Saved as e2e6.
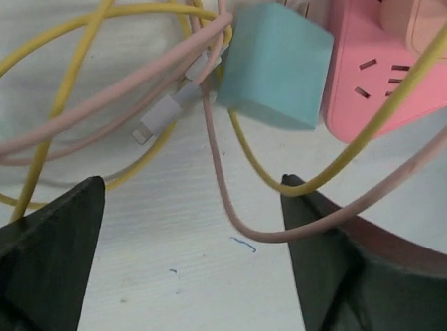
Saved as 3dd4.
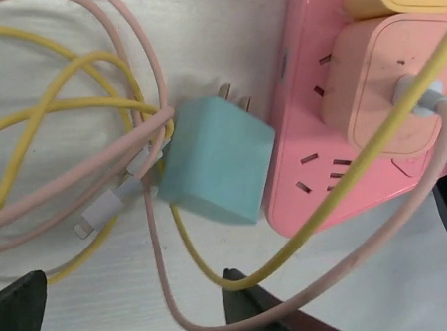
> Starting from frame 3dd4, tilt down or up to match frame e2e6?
down
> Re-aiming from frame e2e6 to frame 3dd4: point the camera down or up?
up
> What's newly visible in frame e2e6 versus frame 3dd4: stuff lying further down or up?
down
